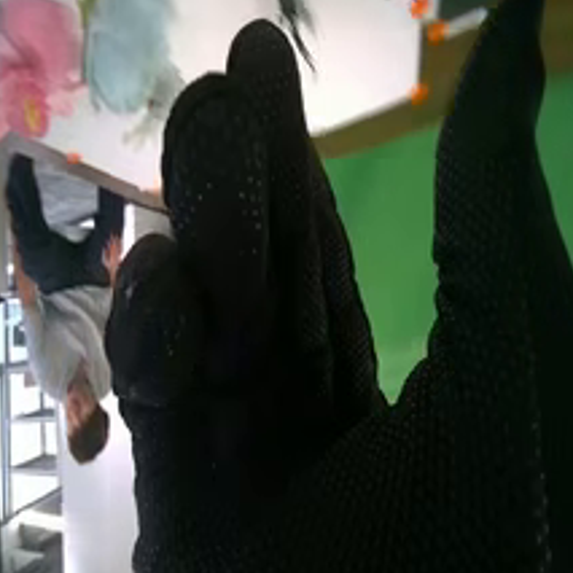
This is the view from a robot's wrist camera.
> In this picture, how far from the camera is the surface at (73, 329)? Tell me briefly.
Roughly 1959 millimetres.
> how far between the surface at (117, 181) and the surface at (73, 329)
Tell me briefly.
roughly 2043 millimetres
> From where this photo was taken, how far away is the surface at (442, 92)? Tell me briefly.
About 265 millimetres.
